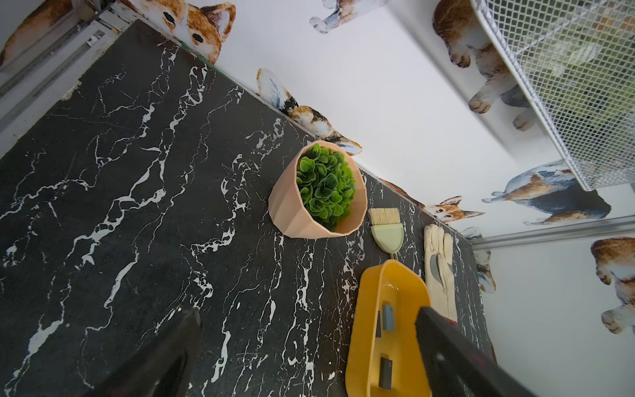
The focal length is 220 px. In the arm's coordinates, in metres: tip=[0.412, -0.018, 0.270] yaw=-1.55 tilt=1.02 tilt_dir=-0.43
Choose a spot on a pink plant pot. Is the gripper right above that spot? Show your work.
Pink plant pot: at (292, 218)
Where the gripper would land: (195, 305)
Error right in the picture ≈ 0.089 m
Error up in the picture ≈ 0.104 m
Picture right, in the arm's axes = (cos(yaw), sin(yaw)) = (cos(-1.55), sin(-1.55)) = (0.021, -1.000)
Picture up, in the arm's axes = (-sin(yaw), cos(yaw)) = (1.000, 0.021)
Move = error right × picture right + error up × picture up = 0.089 × (0.021, -1.000) + 0.104 × (1.000, 0.021) = (0.106, -0.087) m
Target = tip + move = (0.412, -0.018) + (0.106, -0.087) = (0.518, -0.105) m
Distance to move = √(0.106² + (-0.087)²) = 0.137 m
Lined up (within 0.02 m)? 0.137 ≥ 0.02, so no
